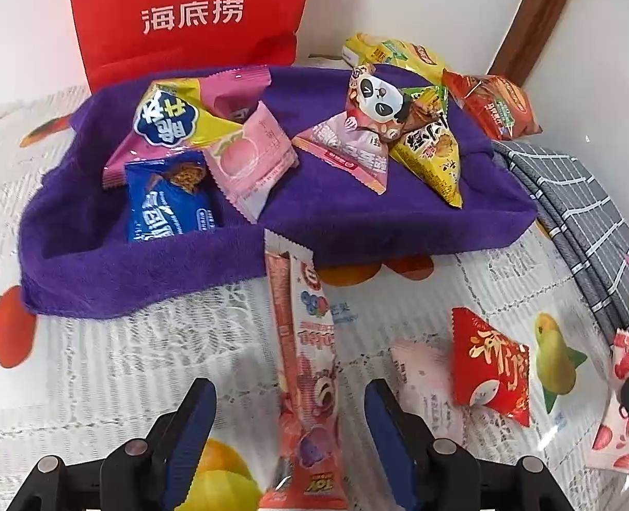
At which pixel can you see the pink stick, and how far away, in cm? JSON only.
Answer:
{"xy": [307, 380], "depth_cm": 11.2}

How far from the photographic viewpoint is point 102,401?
0.368ft

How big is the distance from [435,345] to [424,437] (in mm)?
97

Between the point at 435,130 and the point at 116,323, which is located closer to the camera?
the point at 116,323

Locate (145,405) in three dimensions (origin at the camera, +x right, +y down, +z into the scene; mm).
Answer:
(-77, 66, 117)

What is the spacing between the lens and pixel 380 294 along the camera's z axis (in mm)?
176

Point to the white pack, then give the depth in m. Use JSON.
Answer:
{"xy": [426, 390], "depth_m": 0.130}

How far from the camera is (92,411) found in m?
0.107

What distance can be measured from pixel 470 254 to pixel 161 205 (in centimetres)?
20.4

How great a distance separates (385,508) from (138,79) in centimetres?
35.6

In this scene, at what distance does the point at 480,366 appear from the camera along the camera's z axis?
13.7cm

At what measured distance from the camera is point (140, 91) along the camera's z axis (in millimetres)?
224

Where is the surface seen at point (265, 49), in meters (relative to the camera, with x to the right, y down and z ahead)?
(-0.046, -0.222, 0.284)

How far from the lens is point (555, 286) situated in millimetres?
220

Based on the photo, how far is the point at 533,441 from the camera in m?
0.136

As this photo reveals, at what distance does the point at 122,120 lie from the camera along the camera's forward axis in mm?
213

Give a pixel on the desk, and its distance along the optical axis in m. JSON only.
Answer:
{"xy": [64, 385], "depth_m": 0.110}

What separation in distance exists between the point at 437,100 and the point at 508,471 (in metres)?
0.231

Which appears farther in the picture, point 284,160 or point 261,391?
point 284,160
